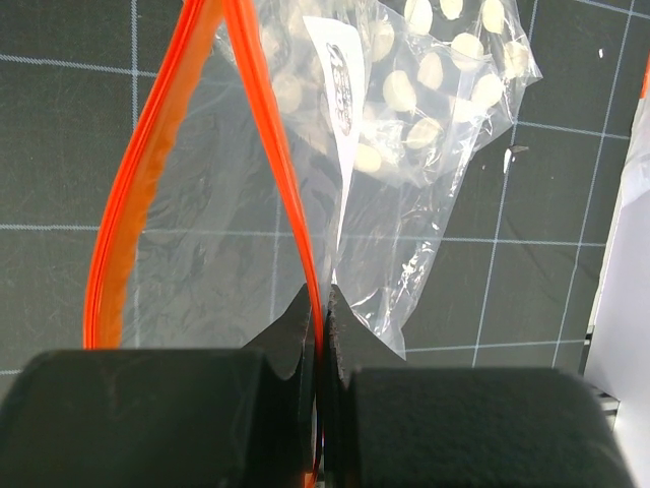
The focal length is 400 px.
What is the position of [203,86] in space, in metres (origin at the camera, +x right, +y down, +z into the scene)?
(-0.087, -0.111, 0.281)

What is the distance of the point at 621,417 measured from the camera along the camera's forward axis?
472 millimetres

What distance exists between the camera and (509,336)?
1.333 ft

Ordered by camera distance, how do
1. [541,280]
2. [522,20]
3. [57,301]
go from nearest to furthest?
[57,301]
[522,20]
[541,280]

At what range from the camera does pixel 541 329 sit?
1.366 ft

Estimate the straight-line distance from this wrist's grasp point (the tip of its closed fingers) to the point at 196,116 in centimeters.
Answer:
19.5

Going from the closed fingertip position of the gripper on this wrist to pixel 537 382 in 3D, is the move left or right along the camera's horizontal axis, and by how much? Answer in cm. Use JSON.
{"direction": "right", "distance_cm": 2.1}

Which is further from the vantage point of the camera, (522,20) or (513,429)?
(522,20)

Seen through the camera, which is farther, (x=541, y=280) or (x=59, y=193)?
(x=541, y=280)

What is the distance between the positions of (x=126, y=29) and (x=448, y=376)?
1.014 ft

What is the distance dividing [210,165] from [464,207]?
222 mm

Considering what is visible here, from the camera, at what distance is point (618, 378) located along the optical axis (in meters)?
0.47

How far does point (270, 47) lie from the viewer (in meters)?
0.28

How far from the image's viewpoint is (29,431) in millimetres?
30

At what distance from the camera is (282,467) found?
0.204 feet

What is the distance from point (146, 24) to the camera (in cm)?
26.4

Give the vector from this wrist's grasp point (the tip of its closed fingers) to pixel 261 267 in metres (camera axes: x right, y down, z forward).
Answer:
(-0.050, 0.002, 0.172)

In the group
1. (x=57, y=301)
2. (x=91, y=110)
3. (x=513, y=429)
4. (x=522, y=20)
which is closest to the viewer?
(x=513, y=429)

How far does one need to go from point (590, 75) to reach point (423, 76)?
181 millimetres

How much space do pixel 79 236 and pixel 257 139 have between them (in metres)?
0.14

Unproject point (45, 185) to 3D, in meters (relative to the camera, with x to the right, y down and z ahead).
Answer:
(-0.192, -0.039, 0.268)

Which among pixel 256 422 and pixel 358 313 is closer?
pixel 256 422

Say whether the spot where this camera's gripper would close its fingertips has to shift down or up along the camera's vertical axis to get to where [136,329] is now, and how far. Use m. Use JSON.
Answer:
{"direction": "down", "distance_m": 0.049}

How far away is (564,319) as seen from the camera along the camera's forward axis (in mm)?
422

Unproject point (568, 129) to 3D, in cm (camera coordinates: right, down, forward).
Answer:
(22.8, -10.7, 37.1)

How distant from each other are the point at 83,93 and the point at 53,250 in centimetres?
11.1

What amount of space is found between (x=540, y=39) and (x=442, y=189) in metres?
0.16
